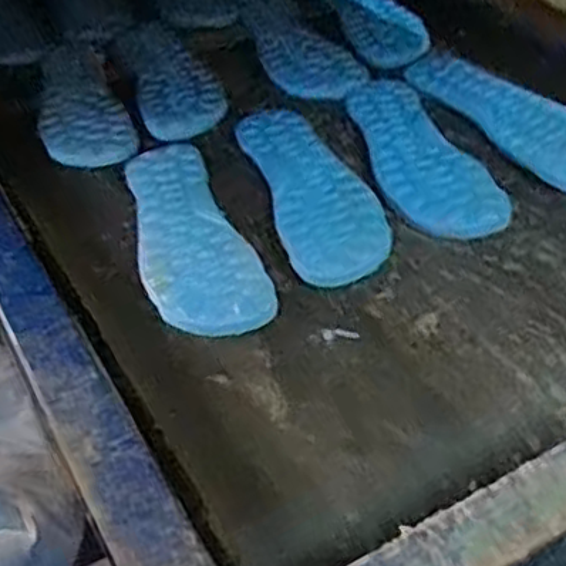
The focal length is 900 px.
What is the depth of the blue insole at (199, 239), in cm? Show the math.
Edges: (135, 157), (237, 335)
Real size ≈ 15.4 cm
Apparent size = sqrt((237 - 135)^2 + (335 - 157)^2) = 205 px
Distance from the camera = focal length * real size / apparent size = 900 * 15.4 / 205 = 67.6 cm
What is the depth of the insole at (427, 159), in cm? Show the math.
Edges: (350, 91), (484, 236)
Real size ≈ 16.4 cm
Apparent size = sqrt((484 - 350)^2 + (236 - 91)^2) = 197 px
Distance from the camera = focal length * real size / apparent size = 900 * 16.4 / 197 = 74.9 cm
